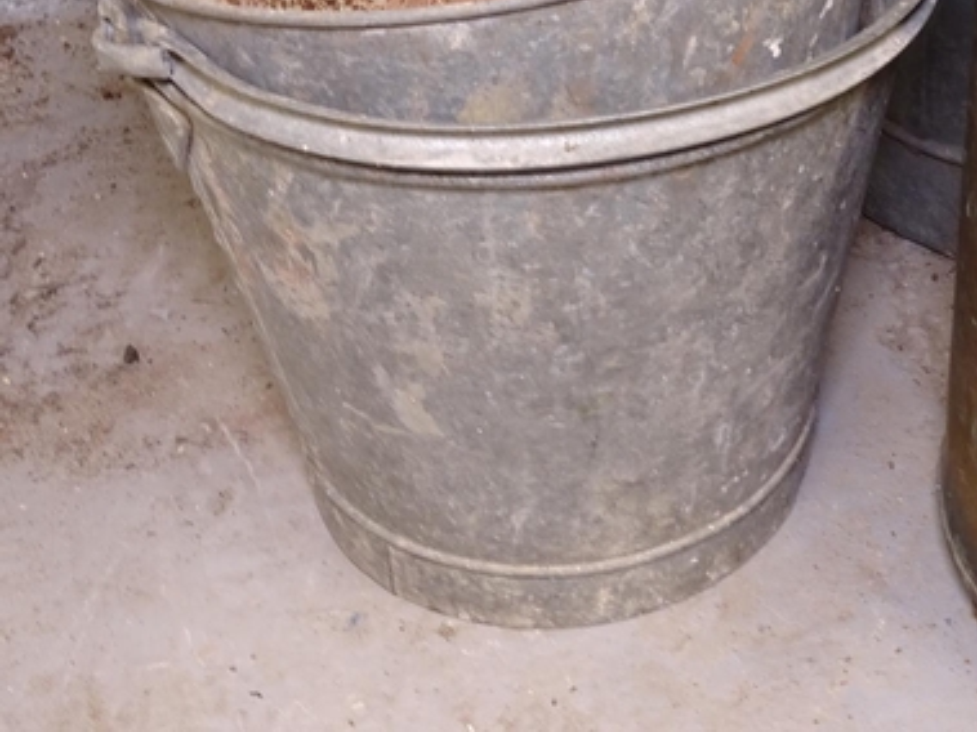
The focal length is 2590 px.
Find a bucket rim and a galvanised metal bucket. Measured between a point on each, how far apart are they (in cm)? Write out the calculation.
Bucket rim: pixel (552, 137), depth ≈ 92.0 cm
Galvanised metal bucket: pixel (547, 305), depth ≈ 97.9 cm
Difference in the image plane ≈ 6.5 cm
Depth difference = 97.9 - 92.0 = 5.9 cm
Distance = √(difference in the image plane² + depth difference²) = √(6.5² + 5.9²) = 8.8 cm
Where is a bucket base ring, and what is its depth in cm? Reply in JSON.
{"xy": [563, 581], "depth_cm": 109.3}
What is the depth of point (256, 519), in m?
1.173
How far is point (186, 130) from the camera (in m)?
1.002
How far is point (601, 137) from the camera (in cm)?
92.3
